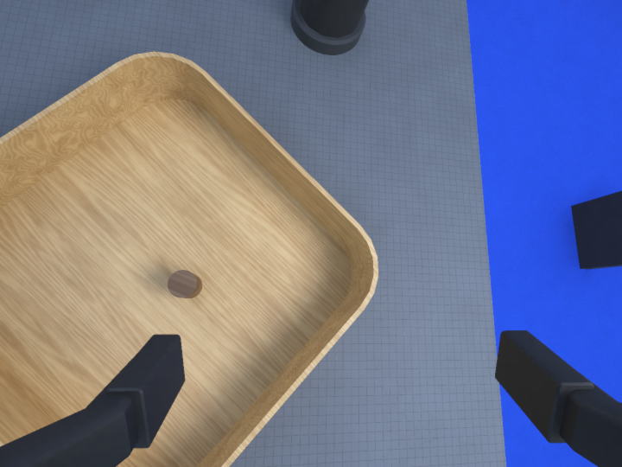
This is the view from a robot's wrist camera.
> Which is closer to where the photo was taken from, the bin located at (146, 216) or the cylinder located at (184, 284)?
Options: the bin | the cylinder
the cylinder
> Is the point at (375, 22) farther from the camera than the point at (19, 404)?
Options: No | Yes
Yes
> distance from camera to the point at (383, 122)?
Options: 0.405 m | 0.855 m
0.405 m
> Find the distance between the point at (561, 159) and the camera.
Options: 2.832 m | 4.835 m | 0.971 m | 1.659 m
1.659 m
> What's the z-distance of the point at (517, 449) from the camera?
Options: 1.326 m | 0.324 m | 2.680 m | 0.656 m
1.326 m
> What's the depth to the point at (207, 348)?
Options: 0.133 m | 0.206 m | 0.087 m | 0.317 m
0.317 m
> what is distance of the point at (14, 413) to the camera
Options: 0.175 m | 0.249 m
0.249 m
